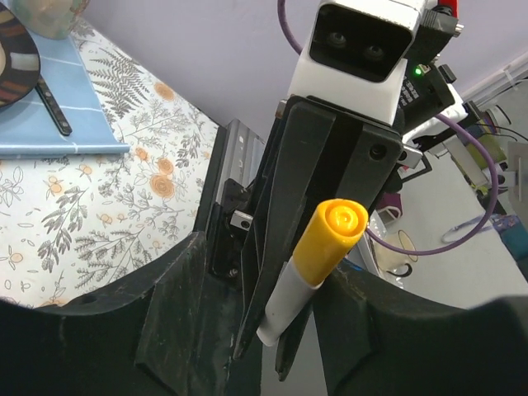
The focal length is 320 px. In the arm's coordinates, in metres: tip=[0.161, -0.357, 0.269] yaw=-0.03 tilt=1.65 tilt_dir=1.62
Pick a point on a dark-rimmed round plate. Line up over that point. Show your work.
Dark-rimmed round plate: pixel (19, 53)
Going straight down, the gripper lands at: (63, 373)
Gap right in the picture ≈ -0.196 m
Gap up in the picture ≈ 0.299 m
Picture right, in the arm's axes = (cos(yaw), sin(yaw)) = (cos(-0.03), sin(-0.03)) = (1.000, -0.030)
Picture up, in the arm's axes = (-sin(yaw), cos(yaw)) = (0.030, 1.000)
Move = gap right × picture right + gap up × picture up = -0.196 × (1.000, -0.030) + 0.299 × (0.030, 1.000) = (-0.187, 0.305) m
New position = tip + move = (0.161, -0.357) + (-0.187, 0.305) = (-0.026, -0.052) m
Distance to move = √((-0.187)² + 0.305²) = 0.358 m
Lined up before moving (within 0.02 m)? 0.358 ≥ 0.02, so no
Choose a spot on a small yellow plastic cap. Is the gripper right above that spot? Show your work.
Small yellow plastic cap: pixel (336, 227)
Going straight down, the gripper lands at: (63, 373)
Gap right in the picture ≈ -0.028 m (measured in the arm's xy plane; from this camera angle, the point appears right of the landing spot)
Gap up in the picture ≈ -0.048 m (measured in the arm's xy plane; from this camera angle, the point appears above the landing spot)
Picture right, in the arm's axes = (cos(yaw), sin(yaw)) = (cos(-0.03), sin(-0.03)) = (1.000, -0.030)
Picture up, in the arm's axes = (-sin(yaw), cos(yaw)) = (0.030, 1.000)
Move = gap right × picture right + gap up × picture up = -0.028 × (1.000, -0.030) + (-0.048) × (0.030, 1.000) = (-0.029, -0.047) m
New position = tip + move = (0.161, -0.357) + (-0.029, -0.047) = (0.132, -0.404) m
Distance to move = √((-0.029)² + (-0.047)²) = 0.055 m
Lined up (within 0.02 m)? 0.055 ≥ 0.02, so no
